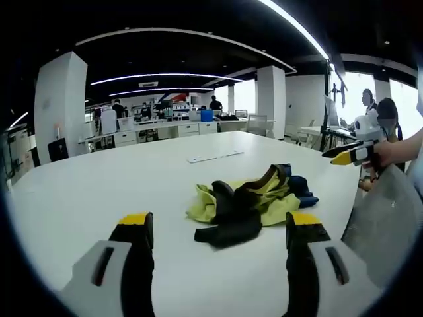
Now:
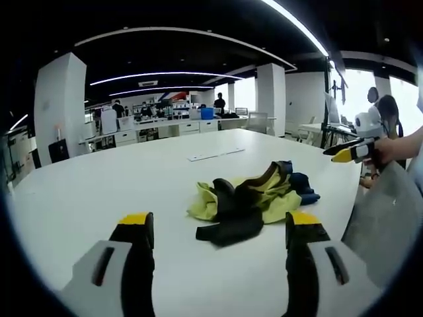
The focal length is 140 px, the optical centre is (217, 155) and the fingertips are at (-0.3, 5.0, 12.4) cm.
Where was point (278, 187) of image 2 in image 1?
[277, 189]
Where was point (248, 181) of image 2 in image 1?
[247, 184]
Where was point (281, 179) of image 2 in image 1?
[280, 182]
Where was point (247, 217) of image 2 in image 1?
[246, 219]
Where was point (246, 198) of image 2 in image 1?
[245, 200]
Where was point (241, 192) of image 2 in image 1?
[240, 194]
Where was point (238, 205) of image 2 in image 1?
[237, 208]
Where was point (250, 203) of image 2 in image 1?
[249, 206]
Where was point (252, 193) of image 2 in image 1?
[251, 196]
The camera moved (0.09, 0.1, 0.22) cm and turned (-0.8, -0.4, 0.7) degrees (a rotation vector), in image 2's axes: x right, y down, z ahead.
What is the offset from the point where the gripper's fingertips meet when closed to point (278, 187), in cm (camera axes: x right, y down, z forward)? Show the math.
Match in image 1: (277, 189)
Lens distortion: small
With the camera's turn undone = (277, 189) rotated by (0.8, 0.4, -0.7) degrees = (278, 186)
Disparity in y = 186 - 187 = -1 px, too small to triangulate
Depth by eye ≈ 29.9 cm
Right of the camera ≈ 14.2 cm
Down from the camera ≈ 7.4 cm
Offset = (right, down, depth) - fingertips = (14.2, 7.4, 29.9) - (-0.3, 5.0, 12.4) = (14.5, 2.4, 17.5) cm
Would the fingertips close on that exact spot? no
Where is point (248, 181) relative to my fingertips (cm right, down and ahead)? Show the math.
Match in image 1: (247, 184)
Lens distortion: small
With the camera's turn undone = (247, 184) rotated by (0.8, 0.4, -0.7) degrees = (248, 182)
Disparity in y = 182 - 181 = 1 px, too small to triangulate
Depth by eye ≈ 26.3 cm
Right of the camera ≈ 6.0 cm
Down from the camera ≈ 5.1 cm
Offset = (right, down, depth) - fingertips = (6.0, 5.1, 26.3) - (-0.3, 5.0, 12.4) = (6.3, 0.1, 13.9) cm
Would the fingertips close on that exact spot? no
